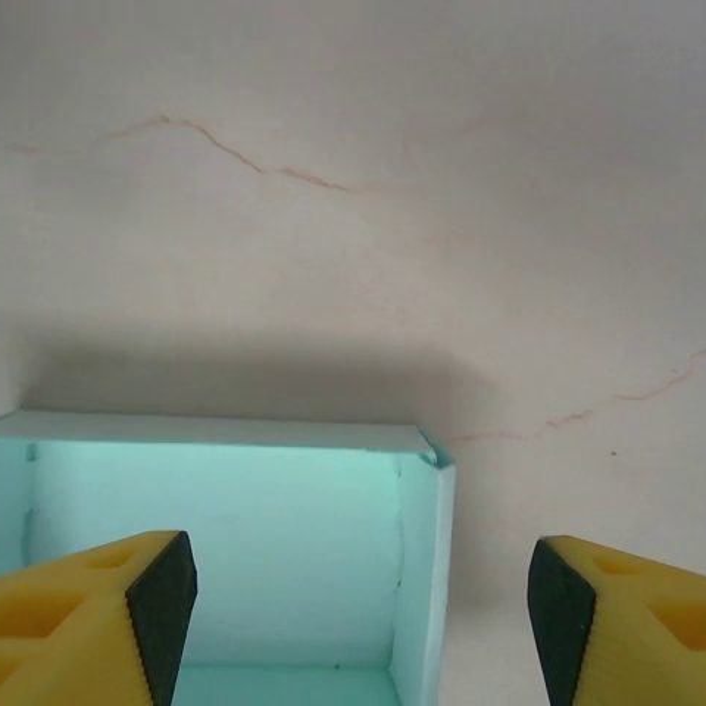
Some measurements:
What lateral correction lines the TCP up with the box @ (319, 522) (cm)? That's 1.6 centimeters left.
Along the approach axis, how far is the box @ (319, 522) ahead of the jaws (cm)? It's 10.0 centimeters.
